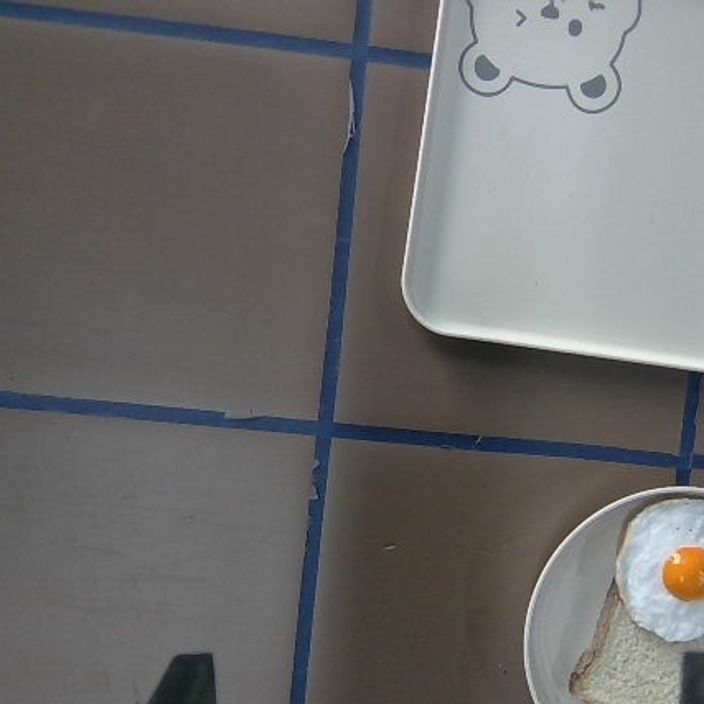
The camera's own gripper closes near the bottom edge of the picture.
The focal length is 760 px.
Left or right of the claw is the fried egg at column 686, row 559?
It's right for the fried egg at column 686, row 559.
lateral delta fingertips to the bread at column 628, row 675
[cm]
Roughly 14.6 cm right for the bread at column 628, row 675.
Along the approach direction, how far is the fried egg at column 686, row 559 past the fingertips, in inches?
Close to 12.3 in.
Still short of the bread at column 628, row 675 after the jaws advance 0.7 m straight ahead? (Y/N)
N
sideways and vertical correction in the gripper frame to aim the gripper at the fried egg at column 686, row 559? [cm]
The gripper should go 17.6 cm right and 7.9 cm down.
